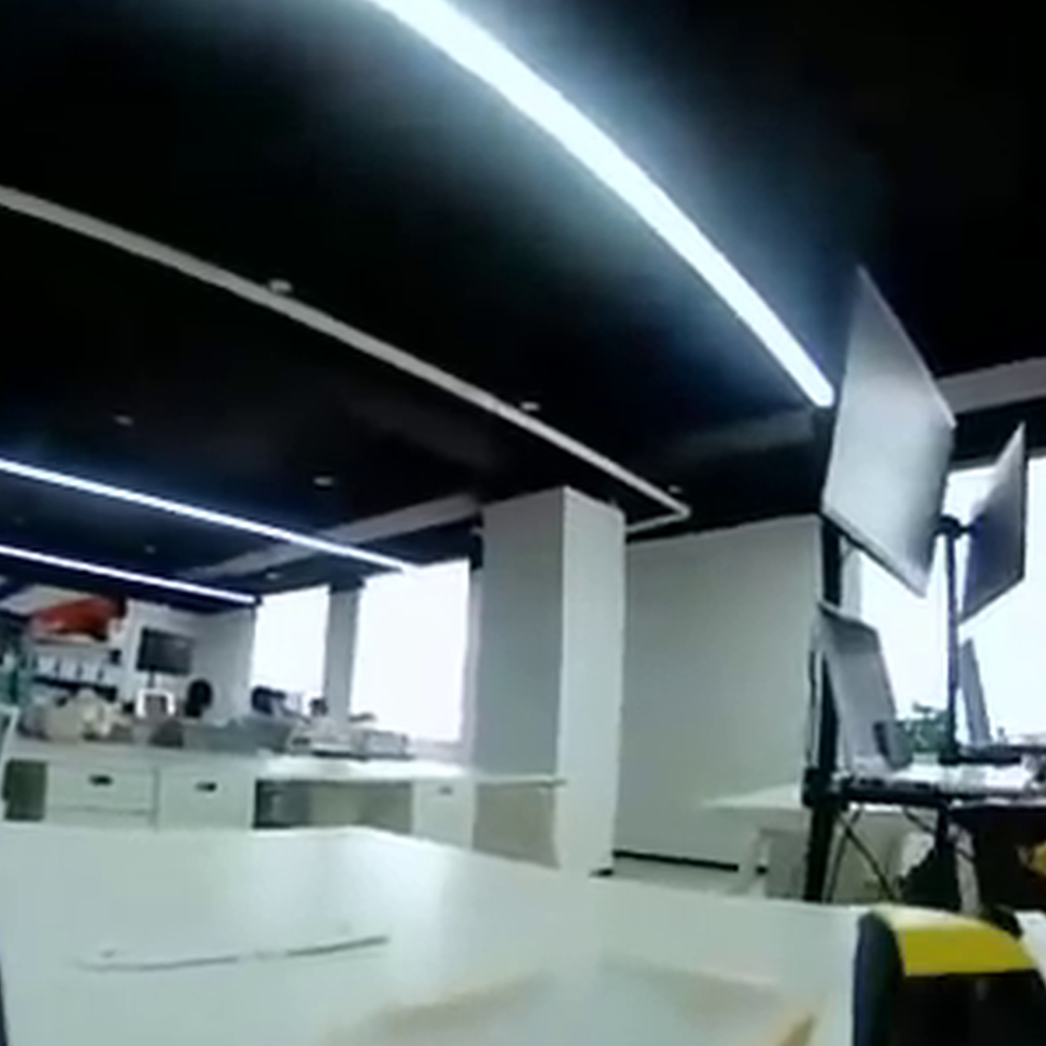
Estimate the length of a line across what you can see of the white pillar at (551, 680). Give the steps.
Actual size ≈ 102.6 cm
Edges: (472, 678), (619, 683)
Size in pixels = sqrt((619 - 472)^2 + (683 - 678)^2) = 147 px
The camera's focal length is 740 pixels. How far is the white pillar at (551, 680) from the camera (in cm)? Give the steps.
Depth = focal length * actual size / size in pixels = 740 * 102.6 / 147 = 516.5 cm
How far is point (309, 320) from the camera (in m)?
3.010
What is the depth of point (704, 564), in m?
5.460
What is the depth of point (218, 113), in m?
2.082
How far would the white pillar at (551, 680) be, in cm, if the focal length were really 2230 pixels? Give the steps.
Depth = focal length * actual size / size in pixels = 2230 * 102.6 / 147 = 1556.4 cm
